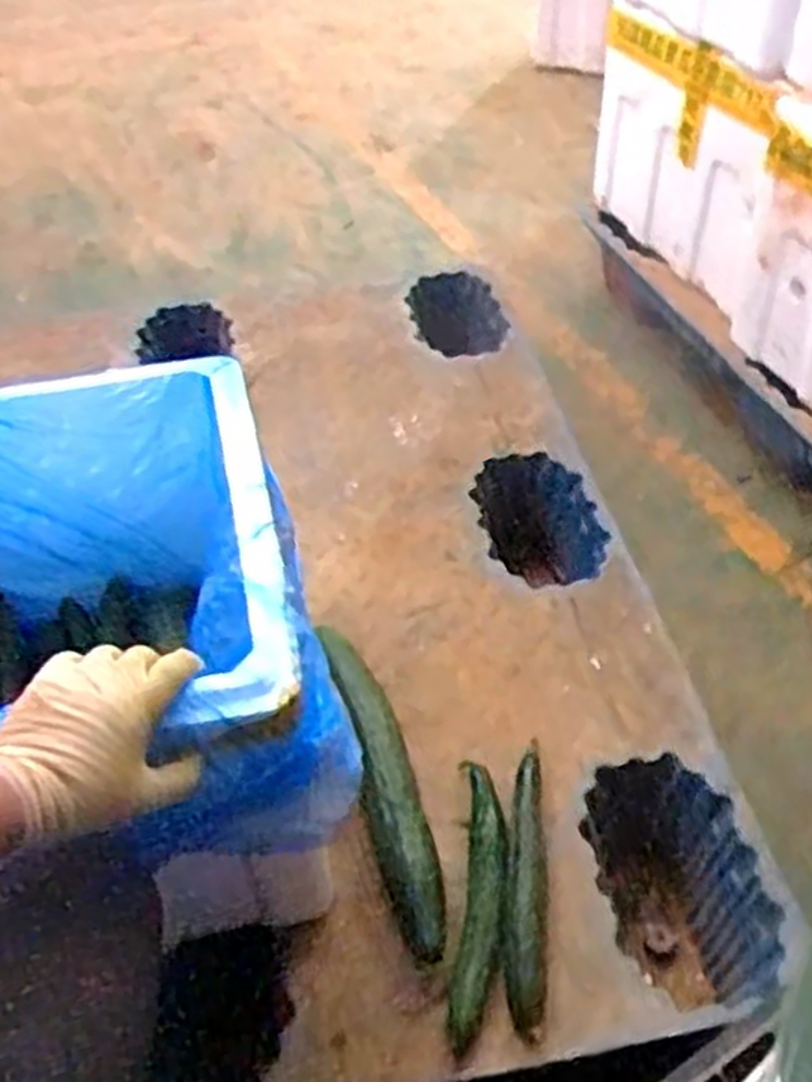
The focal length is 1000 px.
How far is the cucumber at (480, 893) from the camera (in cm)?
82.5
